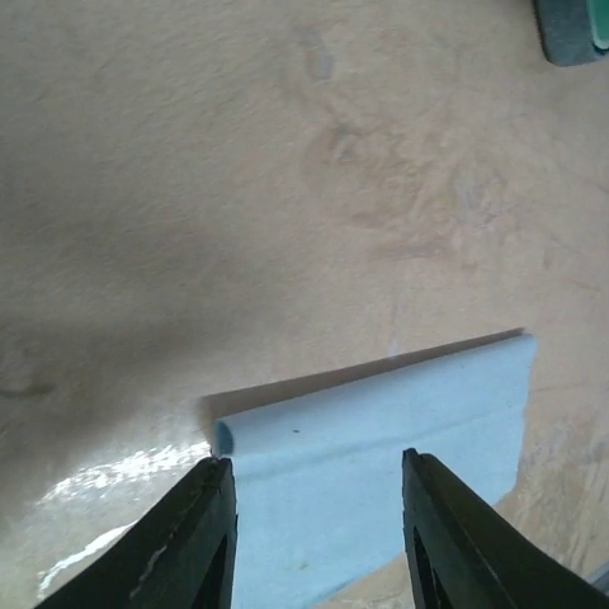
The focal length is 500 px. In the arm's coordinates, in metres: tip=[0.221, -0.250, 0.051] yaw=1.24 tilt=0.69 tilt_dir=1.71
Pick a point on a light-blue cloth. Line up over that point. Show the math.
Light-blue cloth: at (315, 456)
Where the gripper would land: (228, 422)
Gap right in the image: about 0.027 m
Gap up in the image: about -0.017 m
Image right, in the arm's axes = (cos(yaw), sin(yaw)) = (cos(1.24), sin(1.24)) = (0.325, 0.946)
Image up, in the arm's axes = (-sin(yaw), cos(yaw)) = (-0.946, 0.325)
Move = gap right * image right + gap up * image up = 0.027 * (0.325, 0.946) + (-0.017) * (-0.946, 0.325) = (0.025, 0.020) m
New position = tip + move = (0.221, -0.250) + (0.025, 0.020) = (0.246, -0.230) m
Length of the move = sqrt(0.025^2 + 0.020^2) = 0.032 m
Lined up before the move (within 0.02 m)? 0.032 >= 0.02, so no
